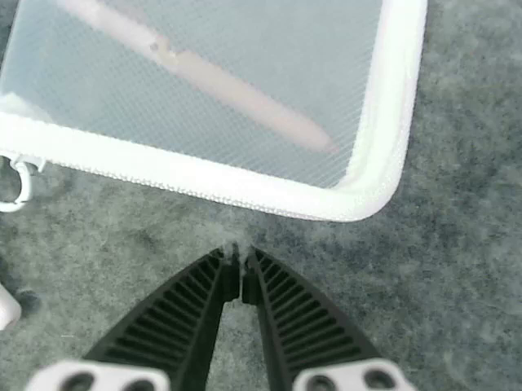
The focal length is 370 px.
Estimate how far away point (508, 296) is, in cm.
13.6
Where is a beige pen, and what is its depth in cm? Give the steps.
Position in the image: (219, 81)
Endpoints: (189, 83), (204, 59)
Apparent size = √((204 − 189)² + (83 − 59)²) = 28 px
Actual size ≈ 1.1 cm
Depth = focal length × actual size ÷ apparent size = 370 × 1.1 ÷ 28 = 14.5 cm
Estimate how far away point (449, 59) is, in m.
0.145
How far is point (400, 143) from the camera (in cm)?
13.4
